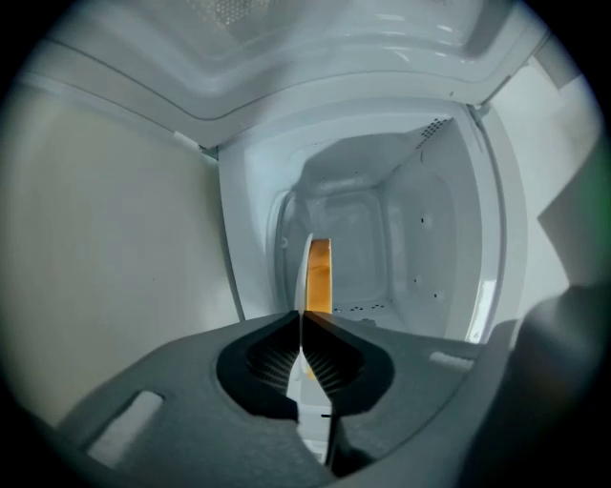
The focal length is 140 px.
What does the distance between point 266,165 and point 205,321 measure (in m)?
0.156

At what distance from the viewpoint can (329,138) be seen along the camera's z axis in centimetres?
11.2

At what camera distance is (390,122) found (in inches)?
3.49

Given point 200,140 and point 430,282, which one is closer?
point 200,140

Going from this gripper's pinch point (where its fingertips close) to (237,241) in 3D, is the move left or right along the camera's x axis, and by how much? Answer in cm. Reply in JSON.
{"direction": "left", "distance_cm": 6.3}

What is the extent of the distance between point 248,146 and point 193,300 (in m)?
0.135

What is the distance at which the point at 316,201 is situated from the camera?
1.153 ft

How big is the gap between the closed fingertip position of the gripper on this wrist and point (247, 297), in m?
0.058

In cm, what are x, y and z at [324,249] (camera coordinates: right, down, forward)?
(1.9, 0.7, 13.6)

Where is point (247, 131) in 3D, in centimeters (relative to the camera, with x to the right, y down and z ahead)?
(-4.4, -8.6, 9.1)

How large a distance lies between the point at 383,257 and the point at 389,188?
16.7 cm

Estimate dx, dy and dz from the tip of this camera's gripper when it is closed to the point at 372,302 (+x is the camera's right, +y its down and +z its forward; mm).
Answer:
(163, 99, 216)

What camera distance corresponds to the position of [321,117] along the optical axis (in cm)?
8.6

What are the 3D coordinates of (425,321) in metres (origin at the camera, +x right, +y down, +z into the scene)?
(0.189, 0.125, 0.169)

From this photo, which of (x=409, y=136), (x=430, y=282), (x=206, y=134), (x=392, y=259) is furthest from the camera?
(x=392, y=259)

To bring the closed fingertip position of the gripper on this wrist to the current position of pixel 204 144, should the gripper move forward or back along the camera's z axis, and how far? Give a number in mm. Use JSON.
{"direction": "back", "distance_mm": 19}

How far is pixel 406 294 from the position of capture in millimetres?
247

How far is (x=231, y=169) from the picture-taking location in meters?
0.107

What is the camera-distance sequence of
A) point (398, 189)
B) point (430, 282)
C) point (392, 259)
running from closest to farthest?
1. point (430, 282)
2. point (398, 189)
3. point (392, 259)

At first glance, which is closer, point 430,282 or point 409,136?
point 409,136

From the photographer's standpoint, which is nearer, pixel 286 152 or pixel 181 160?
pixel 181 160

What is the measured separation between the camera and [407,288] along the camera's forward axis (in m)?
0.246

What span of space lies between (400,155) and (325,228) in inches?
9.14

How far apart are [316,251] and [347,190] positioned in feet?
0.808

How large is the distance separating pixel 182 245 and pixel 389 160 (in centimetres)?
26.1

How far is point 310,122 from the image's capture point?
0.090 meters

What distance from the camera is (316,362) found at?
8.9cm
